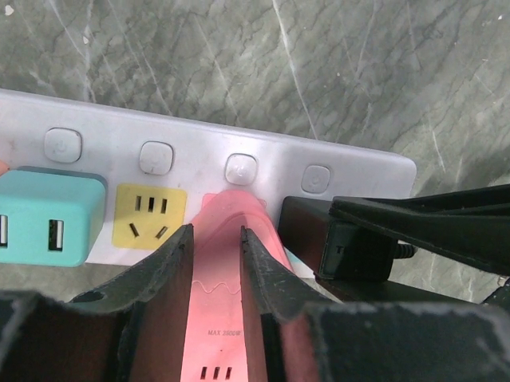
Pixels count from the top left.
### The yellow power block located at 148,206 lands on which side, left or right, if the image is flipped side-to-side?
Right.

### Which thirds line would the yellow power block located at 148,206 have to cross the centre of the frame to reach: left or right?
Right.

